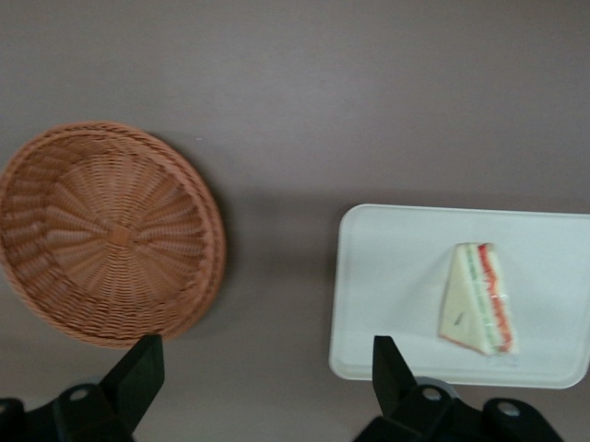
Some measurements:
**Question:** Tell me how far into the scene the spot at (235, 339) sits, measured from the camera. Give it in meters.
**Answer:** The depth is 0.529 meters.

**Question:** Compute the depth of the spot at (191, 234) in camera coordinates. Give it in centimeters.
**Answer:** 47.6 centimeters or so.

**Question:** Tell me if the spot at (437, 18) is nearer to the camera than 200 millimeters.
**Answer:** No.

